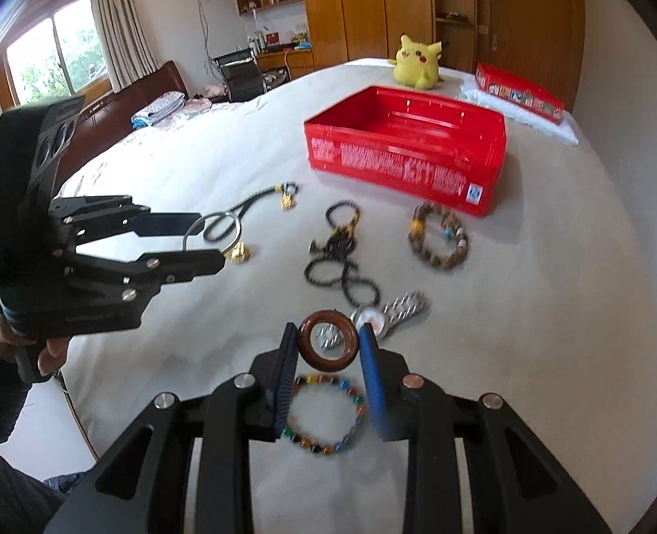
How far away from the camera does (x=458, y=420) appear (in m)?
0.064

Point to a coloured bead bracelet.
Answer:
(328, 417)

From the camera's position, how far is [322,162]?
333 mm

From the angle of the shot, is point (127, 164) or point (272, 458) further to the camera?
point (127, 164)

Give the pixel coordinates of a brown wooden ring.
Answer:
(307, 345)

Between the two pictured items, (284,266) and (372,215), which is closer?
(284,266)

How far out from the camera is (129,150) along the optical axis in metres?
1.490

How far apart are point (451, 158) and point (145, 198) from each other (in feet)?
1.548

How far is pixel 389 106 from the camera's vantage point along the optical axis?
424 millimetres

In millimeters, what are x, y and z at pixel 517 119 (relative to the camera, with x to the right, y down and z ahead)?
(460, -359, 451)

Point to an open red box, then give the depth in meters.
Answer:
(411, 142), 0.249 meters

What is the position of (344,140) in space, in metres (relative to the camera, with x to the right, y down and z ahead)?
(0.019, -0.148, 0.289)

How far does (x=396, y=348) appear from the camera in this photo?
190 mm

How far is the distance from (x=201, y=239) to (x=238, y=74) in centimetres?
243.1

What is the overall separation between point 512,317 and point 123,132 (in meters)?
2.714

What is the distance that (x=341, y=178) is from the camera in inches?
12.98

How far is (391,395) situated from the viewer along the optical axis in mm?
75

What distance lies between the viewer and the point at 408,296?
0.211m

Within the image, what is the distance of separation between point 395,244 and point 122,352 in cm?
30.2

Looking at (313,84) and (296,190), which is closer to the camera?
(296,190)
